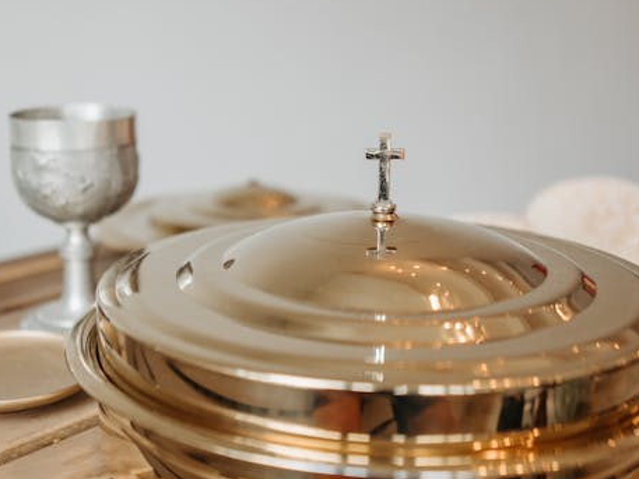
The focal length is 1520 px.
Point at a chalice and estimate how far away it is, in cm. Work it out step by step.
Pixel: (72, 189)
Opposite edges: (63, 331), (77, 105)
Apparent span = √((77 - 63)² + (331 - 105)²) = 226 px
Physical span ≈ 15.3 cm
Distance from the camera = focal length × physical span / apparent span = 1520 × 15.3 / 226 = 102.9 cm
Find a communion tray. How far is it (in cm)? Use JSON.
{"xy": [392, 390], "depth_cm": 73.2}
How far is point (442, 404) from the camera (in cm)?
73.4
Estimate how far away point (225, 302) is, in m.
0.806
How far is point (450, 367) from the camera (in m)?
0.745
